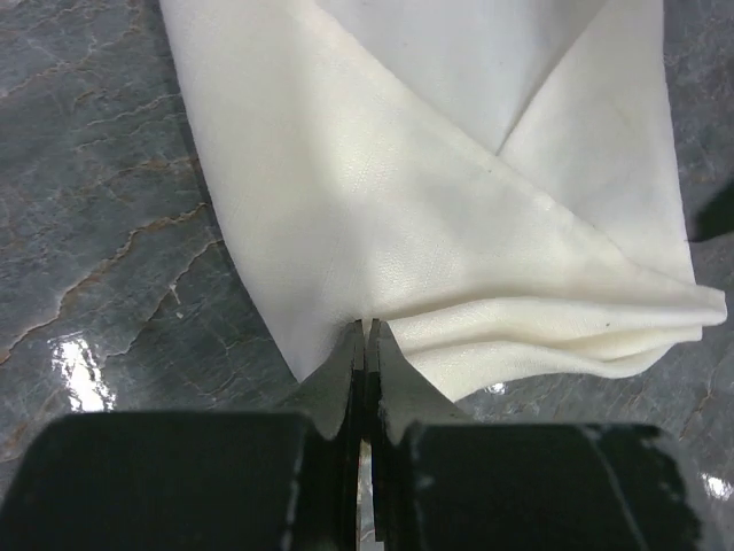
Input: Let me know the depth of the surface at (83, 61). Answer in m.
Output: Approximately 0.139 m
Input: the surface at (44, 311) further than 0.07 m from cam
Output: Yes
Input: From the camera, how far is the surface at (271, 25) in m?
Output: Approximately 0.156 m
